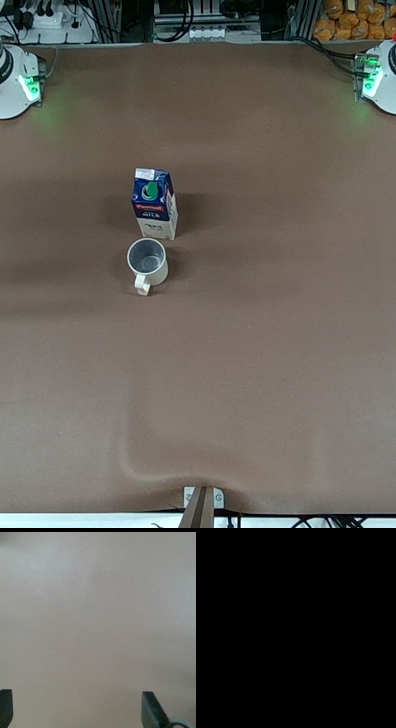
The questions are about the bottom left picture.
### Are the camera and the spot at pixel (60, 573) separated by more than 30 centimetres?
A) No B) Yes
B) Yes

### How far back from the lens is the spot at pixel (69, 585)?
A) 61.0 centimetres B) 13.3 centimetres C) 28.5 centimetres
A) 61.0 centimetres

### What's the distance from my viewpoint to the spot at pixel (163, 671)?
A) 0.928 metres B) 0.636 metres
B) 0.636 metres

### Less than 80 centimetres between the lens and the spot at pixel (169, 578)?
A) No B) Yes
B) Yes

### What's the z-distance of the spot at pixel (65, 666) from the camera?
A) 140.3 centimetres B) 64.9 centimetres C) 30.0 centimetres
B) 64.9 centimetres

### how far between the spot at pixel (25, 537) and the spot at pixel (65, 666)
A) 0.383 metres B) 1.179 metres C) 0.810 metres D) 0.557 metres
A) 0.383 metres

